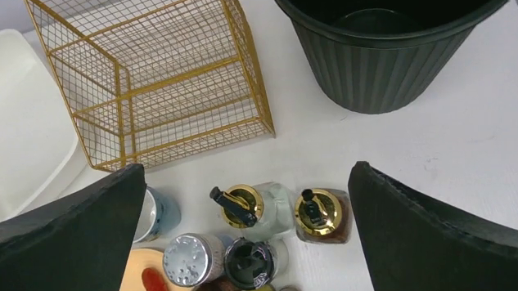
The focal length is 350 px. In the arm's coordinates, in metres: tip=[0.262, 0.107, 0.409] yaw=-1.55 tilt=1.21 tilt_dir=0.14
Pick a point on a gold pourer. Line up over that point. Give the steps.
Gold pourer: at (317, 207)
Going straight down, the gripper lands at: (326, 221)
Gap right in the picture ≈ 0.016 m (measured parallel to the ground, though from here the point appears left of the landing spot)
Gap up in the picture ≈ -0.005 m (measured parallel to the ground, though from here the point appears above the landing spot)
Picture right, in the arm's axes = (cos(yaw), sin(yaw)) = (cos(-1.55), sin(-1.55)) = (0.021, -1.000)
Picture up, in the arm's axes = (-sin(yaw), cos(yaw)) = (1.000, 0.021)
Move = gap right · picture right + gap up · picture up = 0.016 · (0.021, -1.000) + (-0.005) · (1.000, 0.021) = (-0.005, -0.016) m
Goal = tip + move = (0.262, 0.107) + (-0.005, -0.016) = (0.257, 0.091) m
Distance to move = √((-0.005)² + (-0.016)²) = 0.017 m
Lined up before the move (within 0.02 m)? 0.017 < 0.02, so yes
